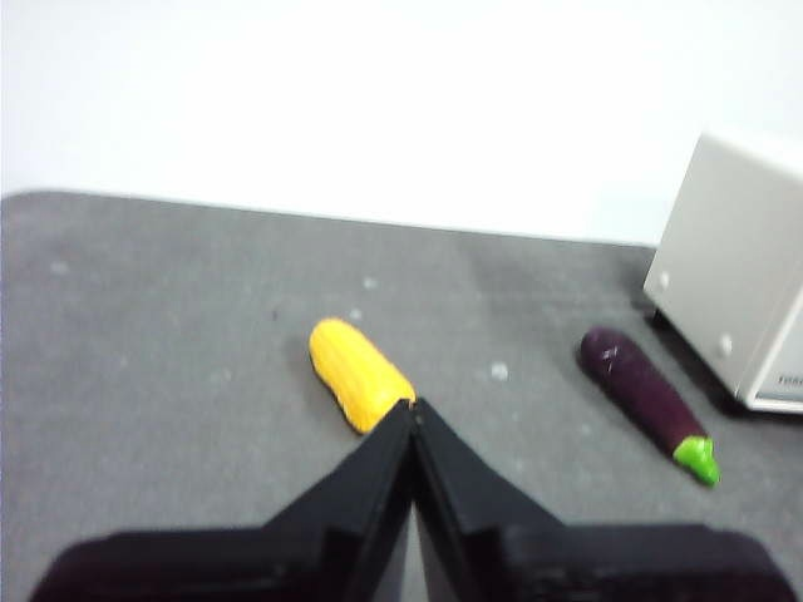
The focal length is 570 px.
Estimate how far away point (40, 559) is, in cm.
28.7
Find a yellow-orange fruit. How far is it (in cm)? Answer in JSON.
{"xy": [358, 371], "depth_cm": 40.6}
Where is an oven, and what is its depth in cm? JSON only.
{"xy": [740, 302], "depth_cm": 46.8}
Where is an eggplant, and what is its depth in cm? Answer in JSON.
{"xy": [643, 399], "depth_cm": 44.8}
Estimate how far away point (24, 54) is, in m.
0.640
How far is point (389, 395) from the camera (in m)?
0.387
